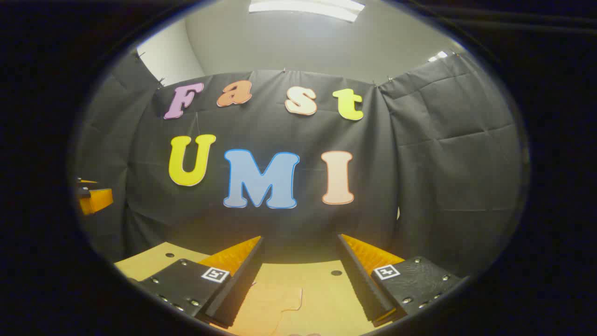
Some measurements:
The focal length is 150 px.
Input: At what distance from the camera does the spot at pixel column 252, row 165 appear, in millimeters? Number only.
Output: 706
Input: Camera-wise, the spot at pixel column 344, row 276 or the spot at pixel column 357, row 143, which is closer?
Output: spot at pixel column 344, row 276
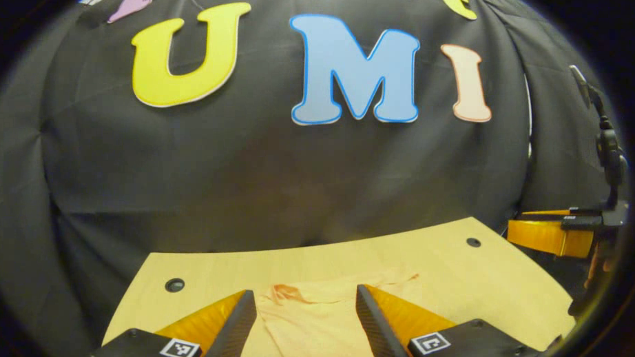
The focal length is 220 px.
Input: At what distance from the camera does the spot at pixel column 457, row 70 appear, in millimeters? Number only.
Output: 549
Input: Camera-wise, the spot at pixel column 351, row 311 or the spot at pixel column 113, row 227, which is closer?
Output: spot at pixel column 351, row 311
